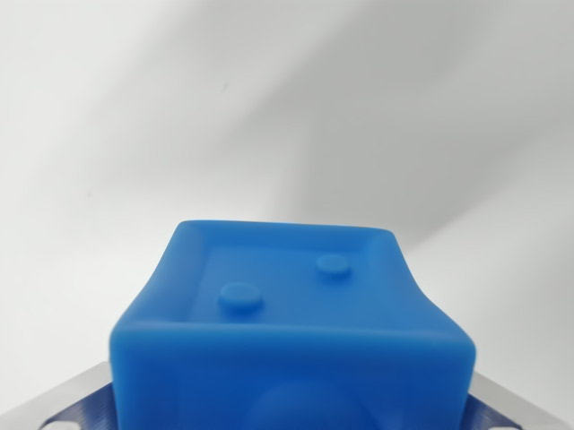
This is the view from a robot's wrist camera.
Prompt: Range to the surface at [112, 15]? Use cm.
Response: About 16.1 centimeters

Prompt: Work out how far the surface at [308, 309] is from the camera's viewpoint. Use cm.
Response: About 7.9 centimeters

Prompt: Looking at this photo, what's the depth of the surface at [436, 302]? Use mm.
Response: About 194 millimeters

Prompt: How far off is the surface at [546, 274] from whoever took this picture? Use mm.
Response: About 190 millimeters

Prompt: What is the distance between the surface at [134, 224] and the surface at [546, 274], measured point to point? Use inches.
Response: About 6.7 inches

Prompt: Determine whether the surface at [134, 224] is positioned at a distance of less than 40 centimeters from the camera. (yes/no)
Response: Yes

